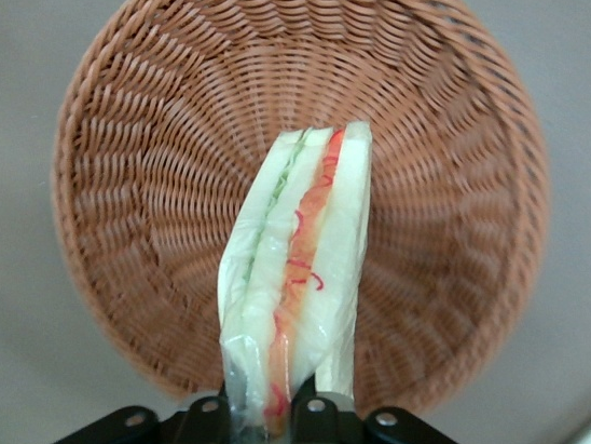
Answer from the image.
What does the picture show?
A black gripper holds a sandwich in clear wrapping over a round brown wicker basket on a grey surface.
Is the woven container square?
No, the woven container is round.
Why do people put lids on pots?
A lid traps heat and steam, so food cooks faster.
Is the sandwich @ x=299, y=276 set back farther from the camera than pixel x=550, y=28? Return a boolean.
false
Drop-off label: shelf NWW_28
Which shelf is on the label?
The label says shelf NWW_28.
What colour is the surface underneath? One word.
Grey
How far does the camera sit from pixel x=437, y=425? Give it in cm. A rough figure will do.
31
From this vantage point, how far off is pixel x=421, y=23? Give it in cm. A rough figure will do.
21
